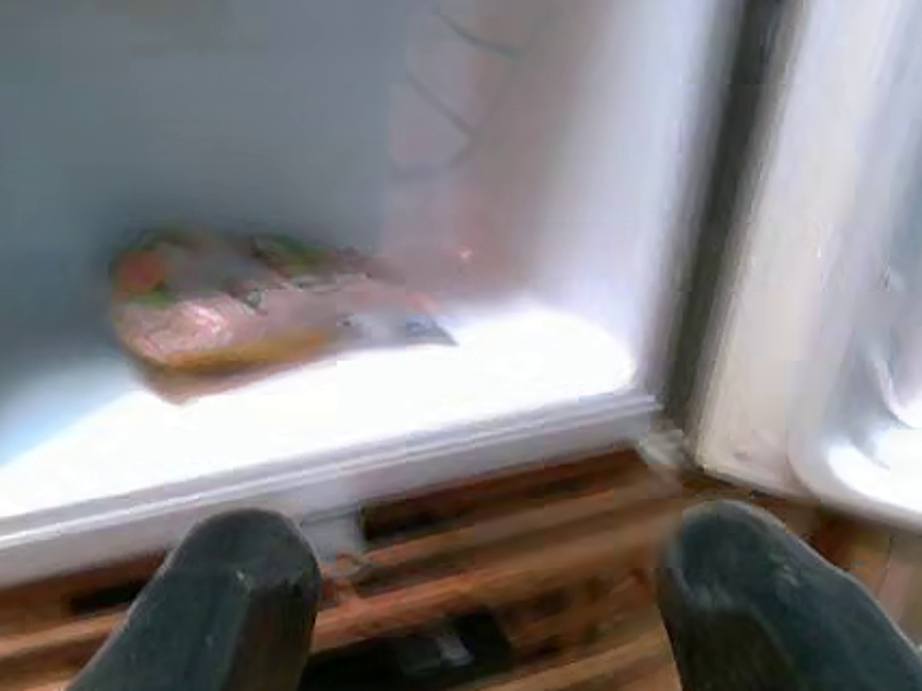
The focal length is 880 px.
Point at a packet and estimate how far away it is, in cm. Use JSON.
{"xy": [264, 301], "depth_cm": 45.4}
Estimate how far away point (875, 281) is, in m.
0.337
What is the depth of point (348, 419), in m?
0.422
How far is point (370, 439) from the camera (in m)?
0.411
